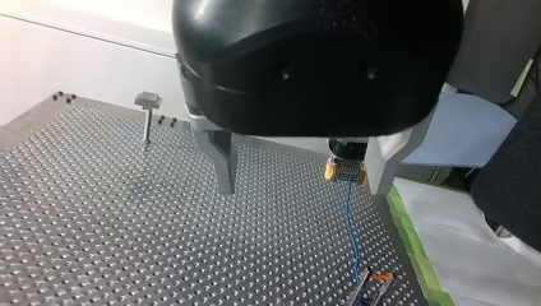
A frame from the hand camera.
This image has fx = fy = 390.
Question: I'm checking: point (246, 259) further than 300 mm from the camera?
Answer: Yes

Question: Point (120, 55) is how far from the camera (millimetres)? Just the number.
Answer: 1348

Question: Find the real distance, not the image one, between point (465, 219) and point (505, 244). In millimetres, please. Just the number.
Answer: 103

Question: dist point (467, 21) to point (246, 259) (millimetres)? Just the number.
Answer: 1218

Question: If I'm looking through this camera, how far away is point (465, 219) (millimetres)? Just the number.
Answer: 941

Question: Point (203, 247) to point (356, 189), how far (millimetres)? Just the number.
Answer: 435

